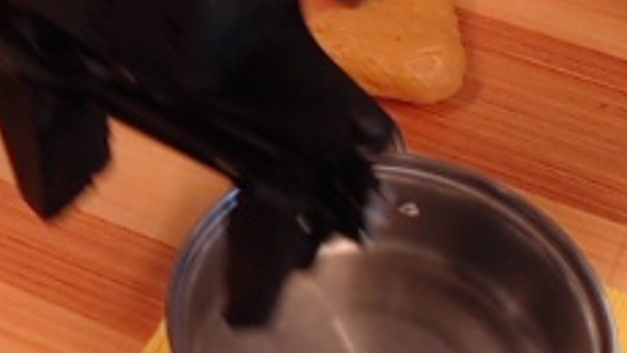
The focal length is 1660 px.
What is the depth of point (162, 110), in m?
0.356
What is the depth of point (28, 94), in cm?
36.7
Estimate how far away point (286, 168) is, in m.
0.338
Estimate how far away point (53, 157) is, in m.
0.386
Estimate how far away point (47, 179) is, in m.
0.389
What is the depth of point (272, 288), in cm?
35.6
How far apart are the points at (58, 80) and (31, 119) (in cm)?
1.1
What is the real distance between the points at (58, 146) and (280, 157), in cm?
6.6
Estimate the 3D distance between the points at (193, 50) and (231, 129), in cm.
3.0
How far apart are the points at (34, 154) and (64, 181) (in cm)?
1.8
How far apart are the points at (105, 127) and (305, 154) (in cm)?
7.8
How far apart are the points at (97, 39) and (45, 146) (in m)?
0.045
